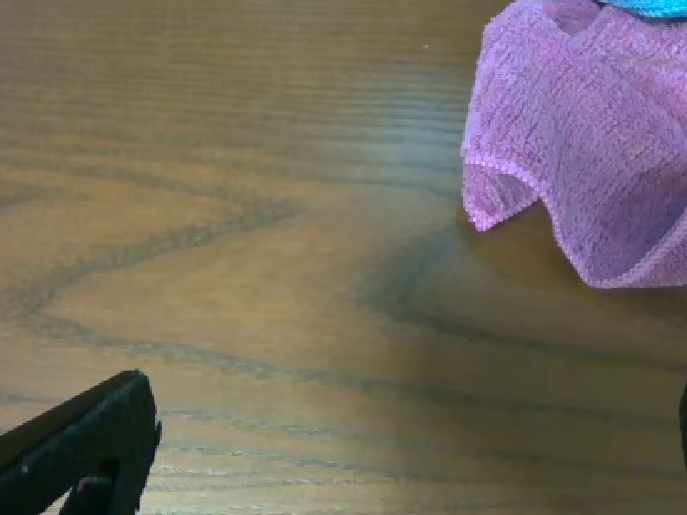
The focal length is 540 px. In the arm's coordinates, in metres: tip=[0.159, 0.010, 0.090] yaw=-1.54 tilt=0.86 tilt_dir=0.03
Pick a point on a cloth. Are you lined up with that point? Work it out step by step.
Cloth: at (661, 124)
Going straight down, the gripper lands at: (410, 435)
Gap right in the image ≈ 0.100 m
Gap up in the image ≈ 0.114 m
Image right, in the arm's axes = (cos(yaw), sin(yaw)) = (cos(-1.54), sin(-1.54)) = (0.031, -1.000)
Image up, in the arm's axes = (-sin(yaw), cos(yaw)) = (1.000, 0.031)
Move = gap right · image right + gap up · image up = 0.100 · (0.031, -1.000) + 0.114 · (1.000, 0.031) = (0.117, -0.096) m
Target = tip + move = (0.159, 0.010) + (0.117, -0.096) = (0.276, -0.086) m
Length of the move = √(0.117² + (-0.096)²) = 0.151 m
Lined up (within 0.02 m)? 0.151 ≥ 0.02, so no
